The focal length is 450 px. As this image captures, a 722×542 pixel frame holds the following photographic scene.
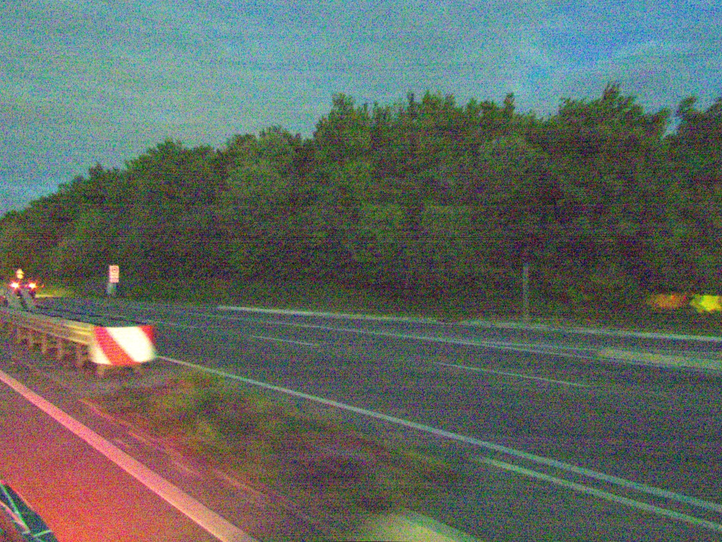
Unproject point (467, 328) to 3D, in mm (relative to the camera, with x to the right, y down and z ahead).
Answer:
(3962, 2076, 16692)

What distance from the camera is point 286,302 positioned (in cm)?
2933

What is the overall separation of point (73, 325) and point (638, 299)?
22461 millimetres

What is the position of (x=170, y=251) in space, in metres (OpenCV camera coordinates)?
(-16.74, -1.67, 39.57)

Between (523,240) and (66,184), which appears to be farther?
(66,184)

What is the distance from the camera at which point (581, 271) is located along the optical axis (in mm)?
23117

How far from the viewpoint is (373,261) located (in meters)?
26.2

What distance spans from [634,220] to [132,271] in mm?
46054

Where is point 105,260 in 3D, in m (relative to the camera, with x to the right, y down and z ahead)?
(-32.24, -1.32, 57.08)

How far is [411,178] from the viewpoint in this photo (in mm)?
30713

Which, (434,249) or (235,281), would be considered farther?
(235,281)

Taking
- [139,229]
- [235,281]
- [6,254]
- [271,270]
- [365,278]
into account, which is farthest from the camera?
[6,254]

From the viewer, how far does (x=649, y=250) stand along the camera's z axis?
2028cm

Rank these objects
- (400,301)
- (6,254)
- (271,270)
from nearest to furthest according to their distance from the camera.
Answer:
(400,301), (271,270), (6,254)

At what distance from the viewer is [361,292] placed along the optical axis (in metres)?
27.0

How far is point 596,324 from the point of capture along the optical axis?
801 inches

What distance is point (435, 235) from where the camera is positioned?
24.8m

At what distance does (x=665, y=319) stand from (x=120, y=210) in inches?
2379

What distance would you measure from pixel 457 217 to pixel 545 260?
19.4 ft

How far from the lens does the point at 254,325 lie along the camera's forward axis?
16.2 meters

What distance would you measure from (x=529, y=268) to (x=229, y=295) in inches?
837

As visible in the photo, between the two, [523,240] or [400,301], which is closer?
[523,240]

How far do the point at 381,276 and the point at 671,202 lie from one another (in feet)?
46.8
